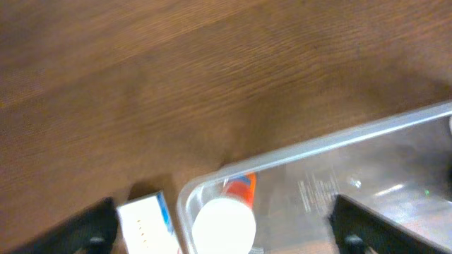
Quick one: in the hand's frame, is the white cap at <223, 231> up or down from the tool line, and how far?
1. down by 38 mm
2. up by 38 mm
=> 1
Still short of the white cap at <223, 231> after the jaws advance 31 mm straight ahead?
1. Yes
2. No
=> 2
